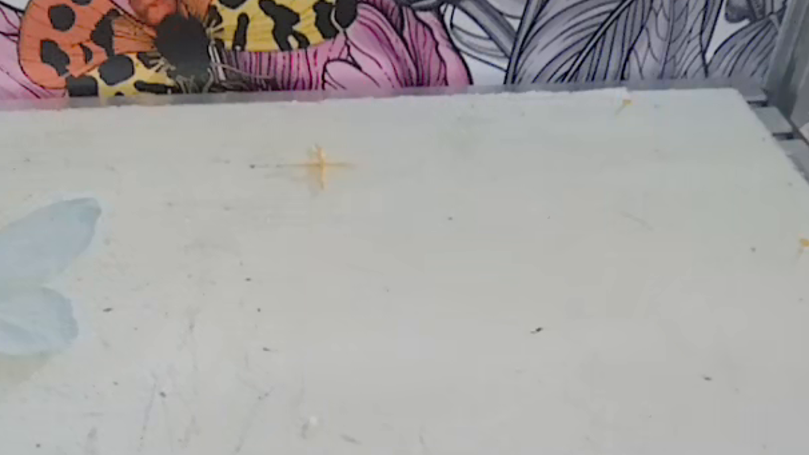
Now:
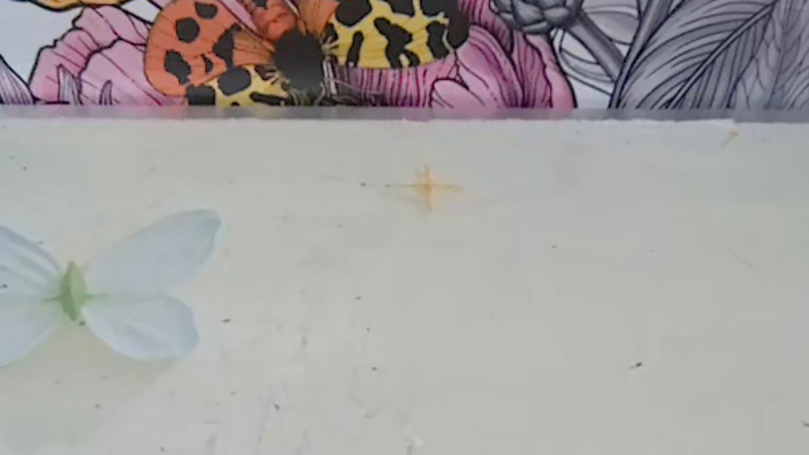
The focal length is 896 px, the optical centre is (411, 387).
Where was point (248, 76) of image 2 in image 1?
[131, 64]
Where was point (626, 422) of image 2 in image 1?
[528, 387]
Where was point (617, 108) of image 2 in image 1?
[512, 83]
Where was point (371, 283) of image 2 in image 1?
[262, 264]
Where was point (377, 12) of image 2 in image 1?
out of view
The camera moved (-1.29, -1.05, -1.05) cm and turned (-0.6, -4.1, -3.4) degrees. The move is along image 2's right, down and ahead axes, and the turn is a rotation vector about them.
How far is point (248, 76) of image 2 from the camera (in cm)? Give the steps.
Match in image 1: (131, 64)
Lens distortion: small, but non-square pixels can throw off triangulation
Estimated depth: about 44.0 cm
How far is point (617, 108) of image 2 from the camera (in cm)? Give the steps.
Match in image 1: (512, 83)
Lens distortion: small, but non-square pixels can throw off triangulation
Estimated depth: about 46.2 cm
